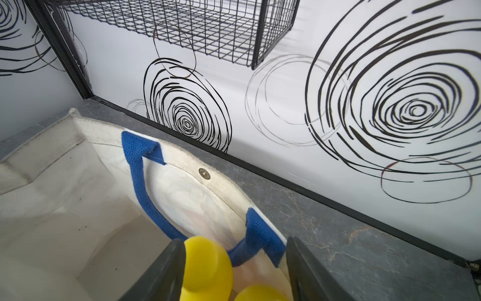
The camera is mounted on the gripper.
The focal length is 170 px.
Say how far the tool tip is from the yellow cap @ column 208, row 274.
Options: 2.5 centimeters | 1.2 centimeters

2.5 centimeters

